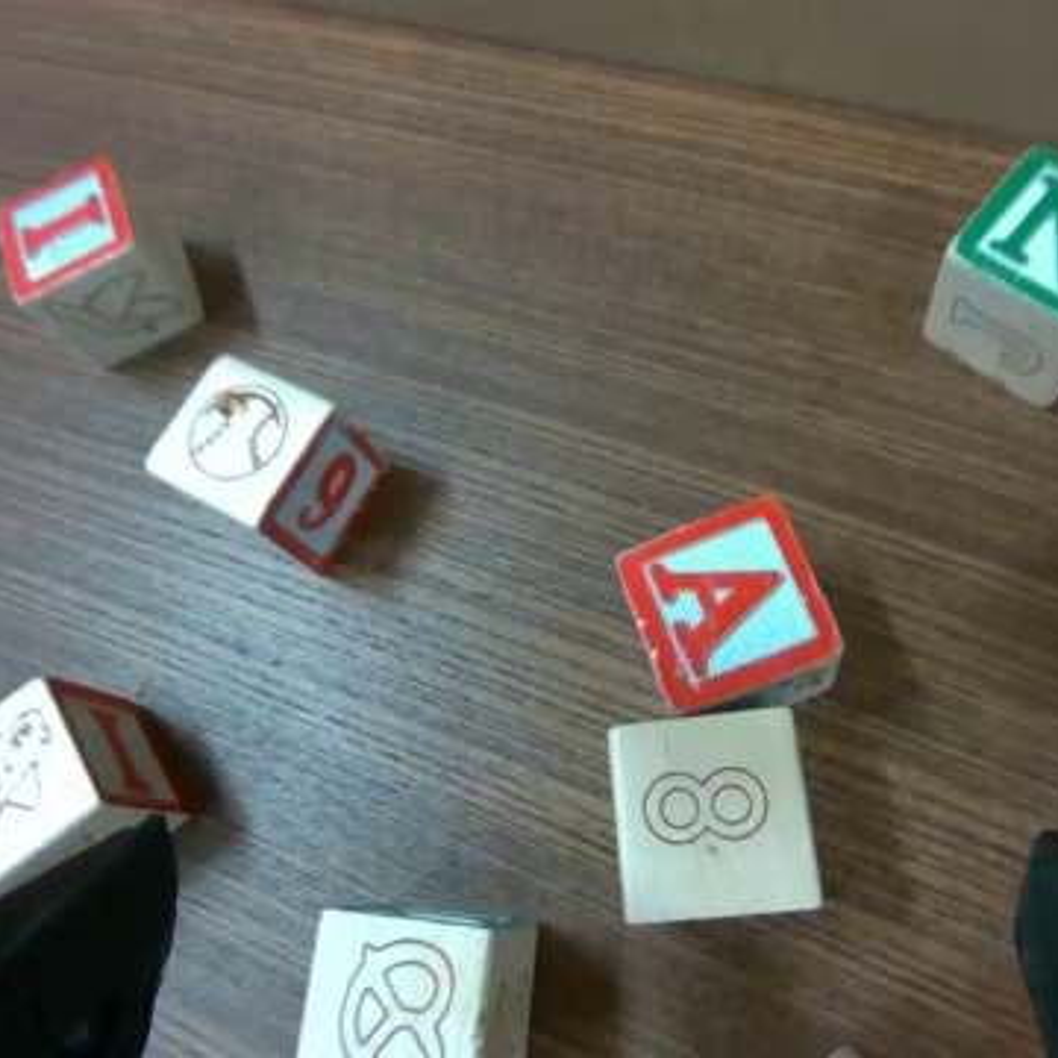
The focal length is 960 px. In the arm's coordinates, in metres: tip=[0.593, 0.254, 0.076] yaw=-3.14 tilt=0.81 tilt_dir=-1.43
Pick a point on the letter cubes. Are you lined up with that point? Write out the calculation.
Letter cubes: pixel (265, 456)
Where the gripper would land if lowered vertically: (643, 884)
Gap right in the image ≈ -0.071 m
Gap up in the image ≈ 0.075 m
Image right, in the arm's axes = (cos(yaw), sin(yaw)) = (cos(-3.14), sin(-3.14)) = (-1.000, -0.002)
Image up, in the arm's axes = (-sin(yaw), cos(yaw)) = (0.002, -1.000)
Move = gap right × image right + gap up × image up = -0.071 × (-1.000, -0.002) + 0.075 × (0.002, -1.000) = (0.071, -0.075) m
Target = tip + move = (0.593, 0.254) + (0.071, -0.075) = (0.664, 0.179) m
Length of the move = √(0.071² + (-0.075)²) = 0.103 m
Lined up (within 0.02 m)? 0.103 ≥ 0.02, so no
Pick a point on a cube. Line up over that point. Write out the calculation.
Cube: pixel (724, 603)
Where the gripper would land if lowered vertically: (643, 884)
Gap right in the image ≈ 0.013 m
Gap up in the image ≈ 0.043 m
Image right, in the arm's axes = (cos(yaw), sin(yaw)) = (cos(-3.14), sin(-3.14)) = (-1.000, -0.002)
Image up, in the arm's axes = (-sin(yaw), cos(yaw)) = (0.002, -1.000)
Move = gap right × image right + gap up × image up = 0.013 × (-1.000, -0.002) + 0.043 × (0.002, -1.000) = (-0.013, -0.043) m
Target = tip + move = (0.593, 0.254) + (-0.013, -0.043) = (0.580, 0.211) m
Length of the move = √((-0.013)² + (-0.043)²) = 0.045 m
Already lined up (within 0.02 m)? 0.045 ≥ 0.02, so no
